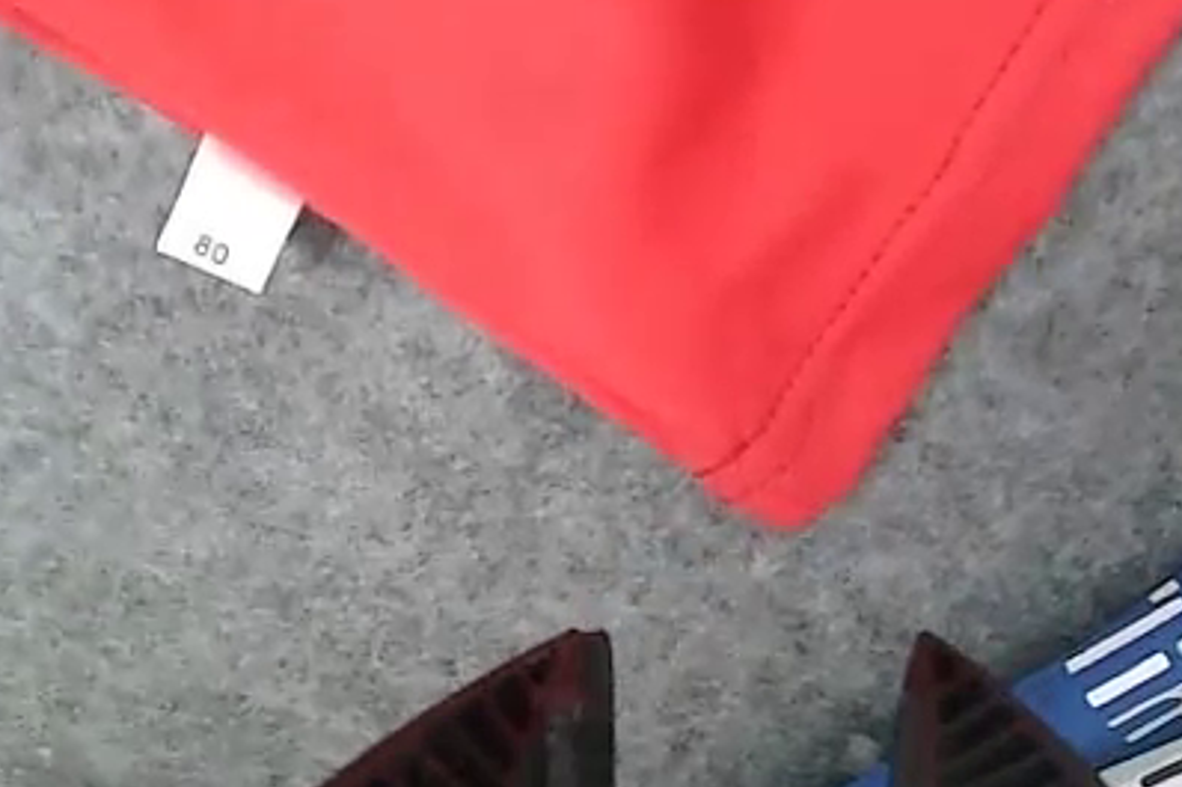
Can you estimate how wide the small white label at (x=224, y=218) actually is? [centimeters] 1.5 cm, roughly.
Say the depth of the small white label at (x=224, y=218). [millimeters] 183 mm from the camera.
